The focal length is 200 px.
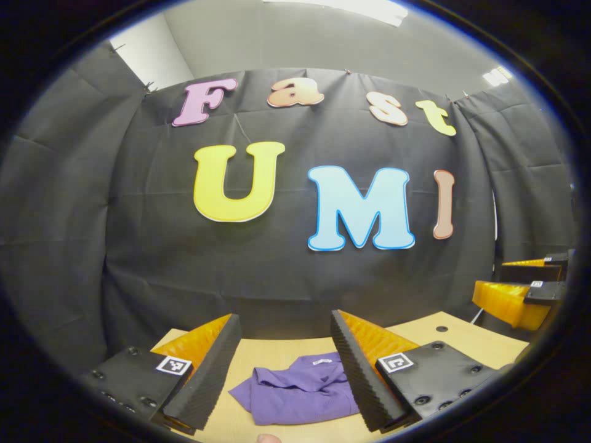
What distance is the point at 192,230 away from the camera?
2.165ft

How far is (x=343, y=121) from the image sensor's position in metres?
0.695

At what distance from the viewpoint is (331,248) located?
64.5 centimetres

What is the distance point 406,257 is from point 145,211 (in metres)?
1.085

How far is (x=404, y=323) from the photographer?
64.7cm

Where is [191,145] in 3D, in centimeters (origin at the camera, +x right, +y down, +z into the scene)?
(-45.6, -38.9, 72.6)

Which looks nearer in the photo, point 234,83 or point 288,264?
point 288,264

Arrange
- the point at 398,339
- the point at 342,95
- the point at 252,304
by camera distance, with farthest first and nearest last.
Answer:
the point at 342,95
the point at 252,304
the point at 398,339

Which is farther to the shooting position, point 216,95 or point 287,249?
point 216,95

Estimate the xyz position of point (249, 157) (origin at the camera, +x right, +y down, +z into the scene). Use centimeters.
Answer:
(-18.1, -29.1, 72.8)

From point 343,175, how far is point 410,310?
69.4cm

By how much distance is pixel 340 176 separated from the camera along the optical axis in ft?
2.190

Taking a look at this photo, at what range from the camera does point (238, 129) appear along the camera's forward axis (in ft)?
2.456

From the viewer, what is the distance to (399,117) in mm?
708

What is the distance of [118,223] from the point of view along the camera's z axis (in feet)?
2.127

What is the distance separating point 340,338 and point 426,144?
0.969 metres

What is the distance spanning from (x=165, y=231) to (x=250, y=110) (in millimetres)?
710

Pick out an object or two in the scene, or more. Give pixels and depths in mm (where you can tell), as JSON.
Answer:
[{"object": "purple garment", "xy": [298, 389]}, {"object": "light wooden table", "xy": [272, 351], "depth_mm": 516}]
